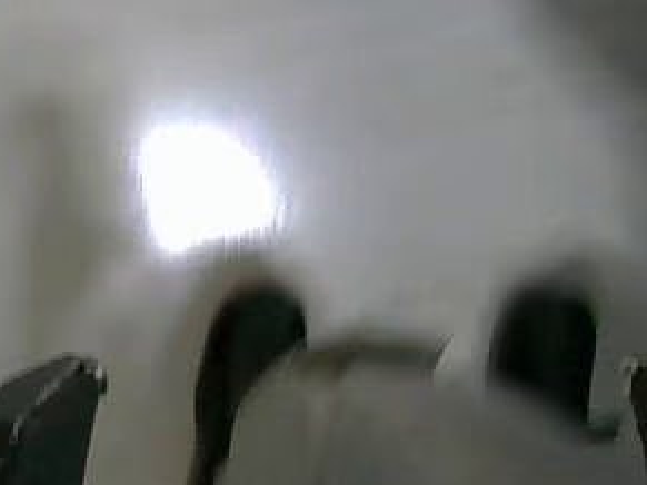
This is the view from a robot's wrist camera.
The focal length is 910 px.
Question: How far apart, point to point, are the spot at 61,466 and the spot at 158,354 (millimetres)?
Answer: around 507 millimetres

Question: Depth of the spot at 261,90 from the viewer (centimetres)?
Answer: around 60.5 centimetres

